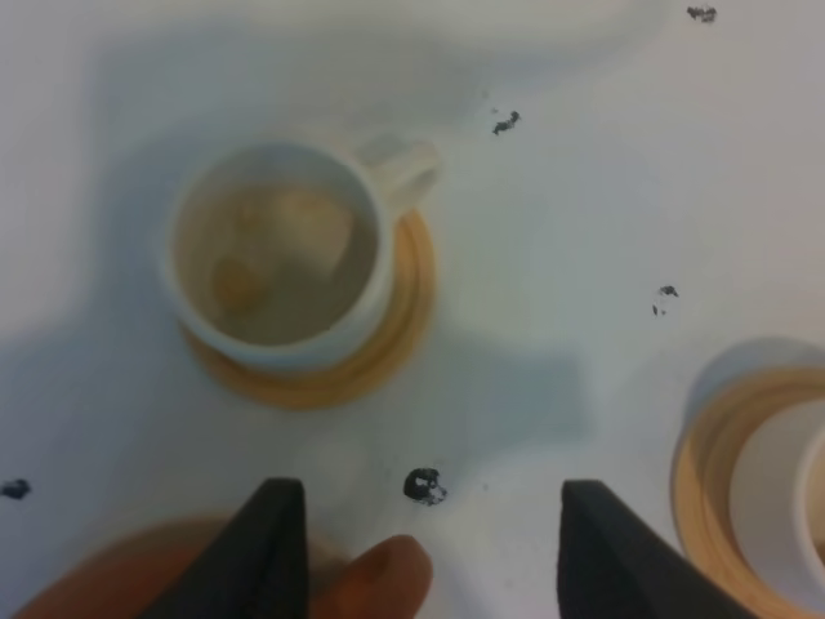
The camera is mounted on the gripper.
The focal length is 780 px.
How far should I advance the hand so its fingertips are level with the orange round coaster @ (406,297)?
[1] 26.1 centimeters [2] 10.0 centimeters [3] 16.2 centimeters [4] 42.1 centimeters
2
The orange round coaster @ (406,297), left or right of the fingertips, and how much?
Left by 0.6 centimeters.
